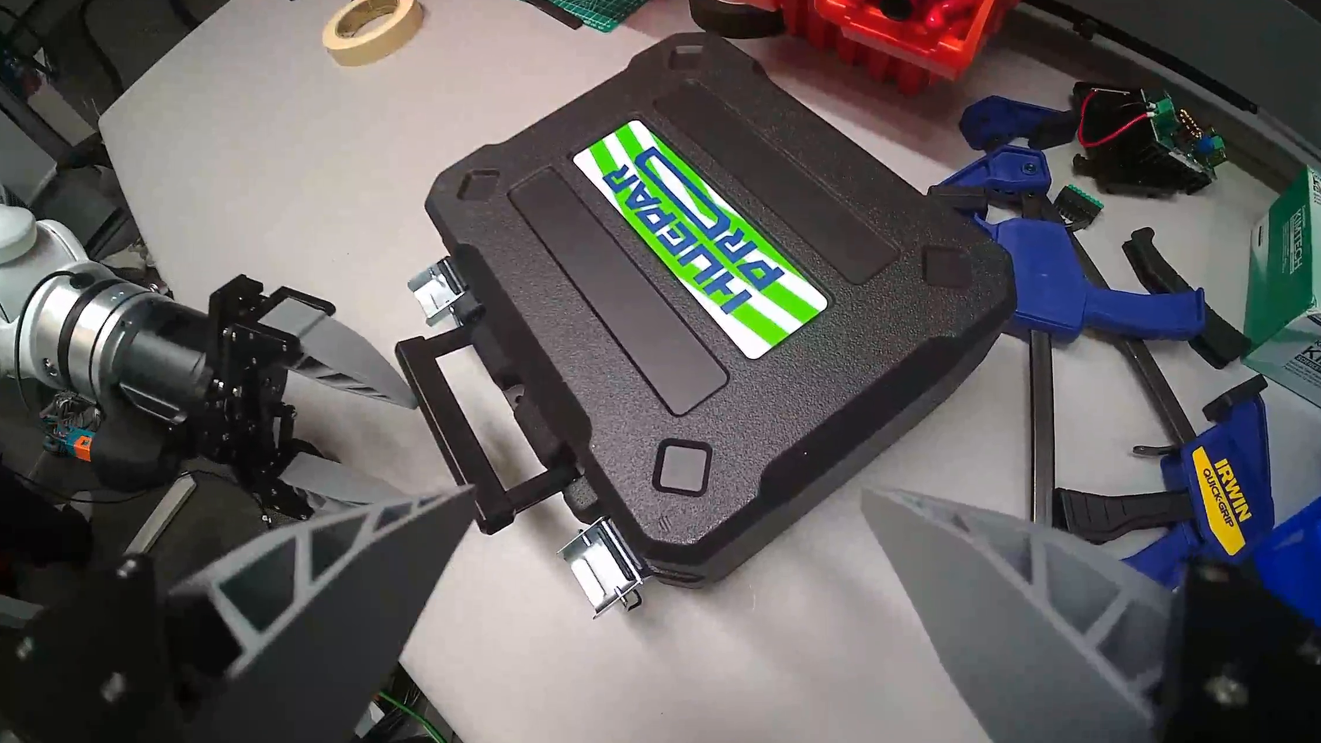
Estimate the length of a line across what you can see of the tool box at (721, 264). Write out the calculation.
Real size ≈ 25.5 cm
Edges: (457, 476), (864, 150)
Apparent size = sqrt((864 - 457)^2 + (476 - 150)^2) = 521 px
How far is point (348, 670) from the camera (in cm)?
7.0
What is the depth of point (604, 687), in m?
0.286
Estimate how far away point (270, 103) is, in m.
0.583
